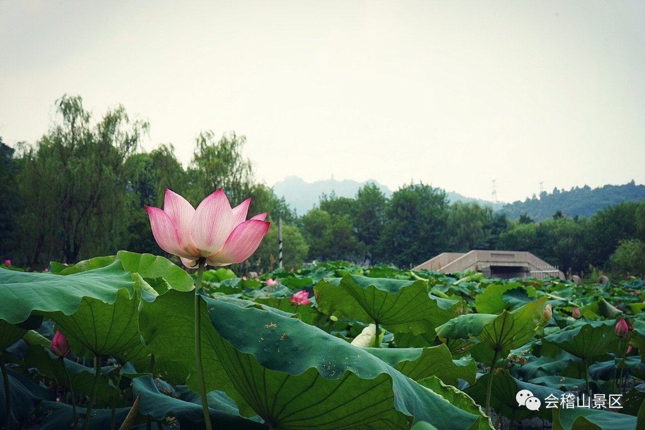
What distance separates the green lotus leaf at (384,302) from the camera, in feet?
5.8 feet.
